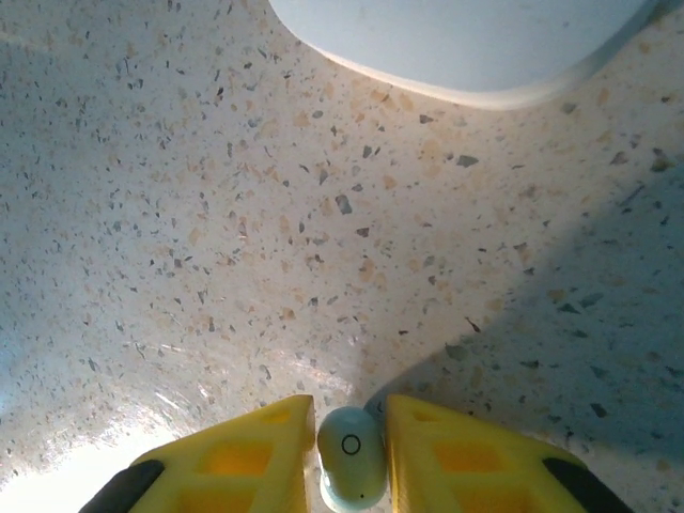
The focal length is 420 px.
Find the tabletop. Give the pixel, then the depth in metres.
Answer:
(268, 214), 0.105 metres

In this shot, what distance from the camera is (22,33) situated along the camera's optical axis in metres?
0.141

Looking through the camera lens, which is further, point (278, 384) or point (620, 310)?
point (278, 384)

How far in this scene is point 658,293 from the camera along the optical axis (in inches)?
2.74

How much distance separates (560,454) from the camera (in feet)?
0.208

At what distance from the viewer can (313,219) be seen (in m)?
0.099

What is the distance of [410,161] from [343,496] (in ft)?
0.238

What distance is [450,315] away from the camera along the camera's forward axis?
0.087 m

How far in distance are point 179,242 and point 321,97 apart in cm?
6.1

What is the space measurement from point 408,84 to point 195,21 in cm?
7.3

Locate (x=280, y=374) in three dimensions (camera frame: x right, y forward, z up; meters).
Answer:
(-0.017, 0.112, -0.031)

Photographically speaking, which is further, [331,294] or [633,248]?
[331,294]

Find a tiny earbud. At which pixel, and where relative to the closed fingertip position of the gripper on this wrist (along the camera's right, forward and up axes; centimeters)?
(352, 459), offset (0.0, -0.4, -0.8)

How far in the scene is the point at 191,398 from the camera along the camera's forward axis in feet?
0.432

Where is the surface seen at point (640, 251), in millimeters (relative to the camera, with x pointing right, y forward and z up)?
(50, 70, 2)

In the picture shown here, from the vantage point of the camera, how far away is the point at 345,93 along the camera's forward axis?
90 millimetres

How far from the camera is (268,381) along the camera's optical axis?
0.115m

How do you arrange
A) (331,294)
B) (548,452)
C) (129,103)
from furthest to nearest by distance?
(129,103) → (331,294) → (548,452)

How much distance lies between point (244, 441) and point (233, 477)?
0.012 metres
